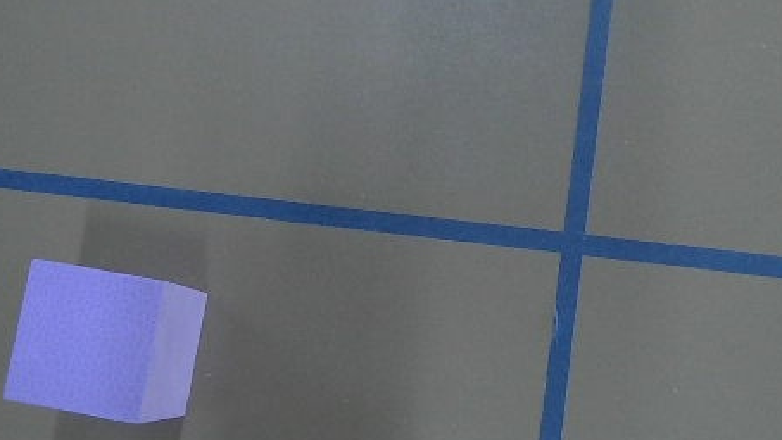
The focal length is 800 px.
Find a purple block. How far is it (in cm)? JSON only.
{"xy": [107, 339], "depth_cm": 33.3}
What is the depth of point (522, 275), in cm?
38.0
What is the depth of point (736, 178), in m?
0.375
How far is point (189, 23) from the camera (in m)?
0.405
